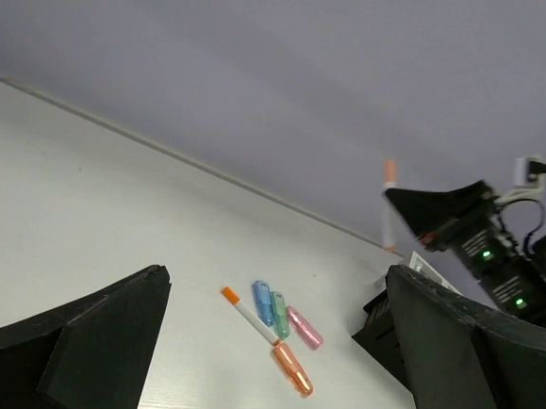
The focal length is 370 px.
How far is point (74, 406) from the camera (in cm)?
8.7
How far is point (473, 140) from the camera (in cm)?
86.3
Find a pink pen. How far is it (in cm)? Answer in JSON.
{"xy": [312, 338], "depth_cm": 62.0}
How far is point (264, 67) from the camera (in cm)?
68.8
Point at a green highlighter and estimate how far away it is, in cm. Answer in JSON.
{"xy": [279, 308], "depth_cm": 62.1}
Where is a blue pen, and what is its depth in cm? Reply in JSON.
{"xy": [260, 286], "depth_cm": 62.9}
